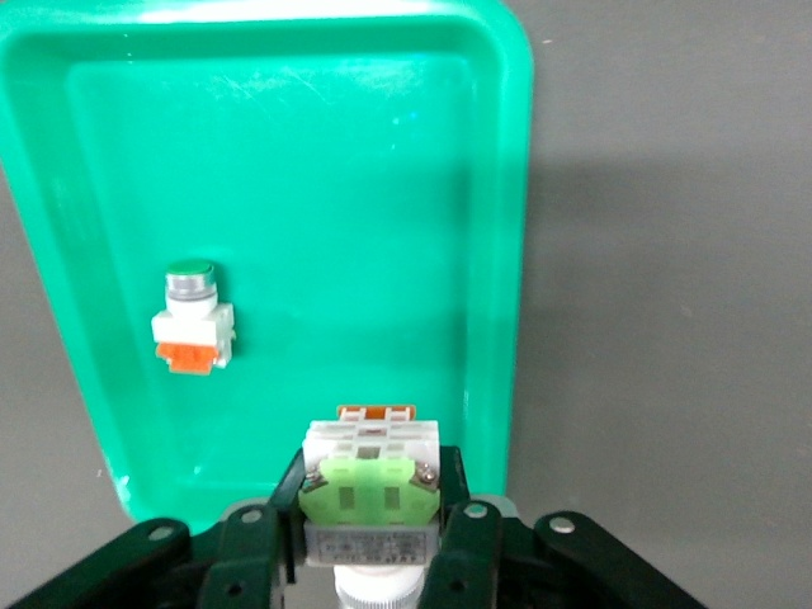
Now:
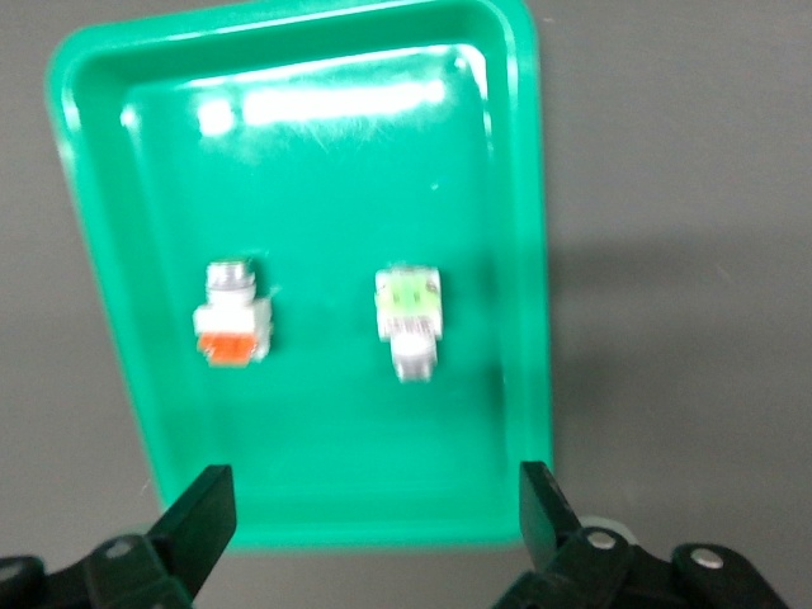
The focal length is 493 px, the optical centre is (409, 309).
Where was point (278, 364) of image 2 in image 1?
[241, 368]
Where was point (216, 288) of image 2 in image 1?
[175, 298]
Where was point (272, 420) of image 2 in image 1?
[234, 421]
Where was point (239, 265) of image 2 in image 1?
[199, 277]
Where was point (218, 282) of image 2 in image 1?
[178, 292]
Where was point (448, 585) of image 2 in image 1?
hidden
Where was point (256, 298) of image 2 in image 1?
[218, 306]
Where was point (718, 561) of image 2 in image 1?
on the gripper
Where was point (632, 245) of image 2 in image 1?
[606, 275]
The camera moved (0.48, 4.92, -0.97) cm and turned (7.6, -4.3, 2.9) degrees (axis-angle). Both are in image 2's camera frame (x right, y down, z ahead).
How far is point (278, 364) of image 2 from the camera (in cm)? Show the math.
Match in image 1: (241, 368)
Lens distortion: small
Corrected for the turn = (241, 368) rotated by (-7.6, 4.3, -2.9) degrees = (282, 441)
Parallax in y = 441 - 364 = 77 px
Pixels from centre = 441 - 309 = 132 px
Depth = (focal length × move down - pixels from centre × move ahead) / parallax = (493 × 4.92 - 132 × (-0.97)) / 77 = (2425.56 - (-128.04)) / 77 = 2553.6 / 77 = 33.2 cm
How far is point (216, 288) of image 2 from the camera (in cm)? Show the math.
Match in image 1: (175, 298)
Lens distortion: small
Corrected for the turn = (175, 298) rotated by (-7.6, 4.3, -2.9) degrees = (219, 374)
Parallax in y = 374 - 288 = 86 px
Pixels from centre = 374 - 309 = 65 px
Depth = (focal length × move down - pixels from centre × move ahead) / parallax = (493 × 4.92 - 65 × (-0.97)) / 86 = (2425.56 - (-63.05)) / 86 = 2488.61 / 86 = 28.9 cm
